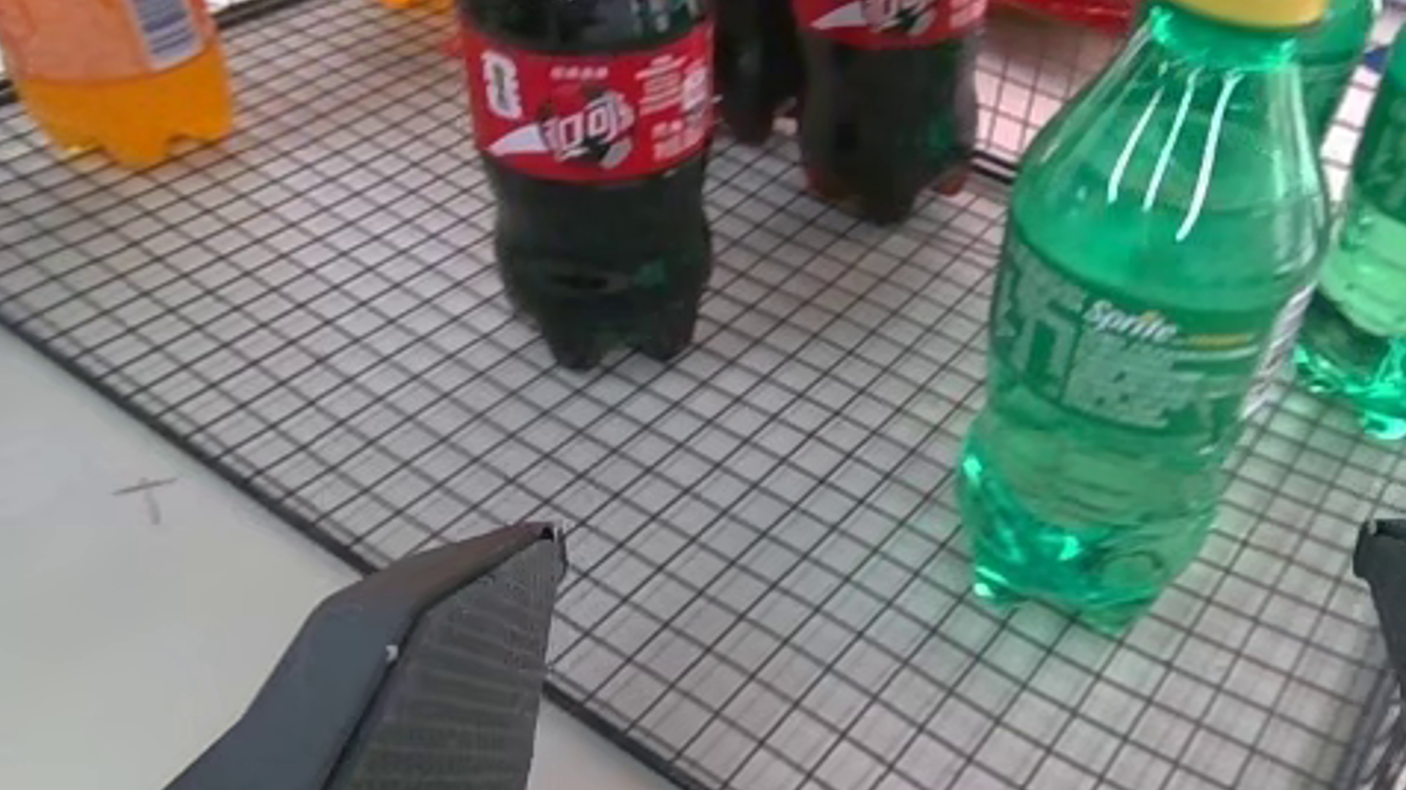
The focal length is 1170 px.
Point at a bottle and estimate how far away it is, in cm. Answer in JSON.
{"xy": [1165, 231], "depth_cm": 21.2}
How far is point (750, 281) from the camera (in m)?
0.380
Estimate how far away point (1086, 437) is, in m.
0.240
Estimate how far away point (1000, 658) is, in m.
0.282
